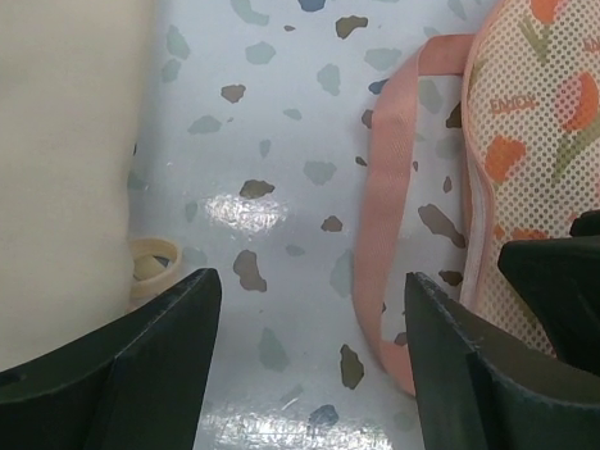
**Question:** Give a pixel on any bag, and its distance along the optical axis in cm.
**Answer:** (589, 83), 22.0 centimeters

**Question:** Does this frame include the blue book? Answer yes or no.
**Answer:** No

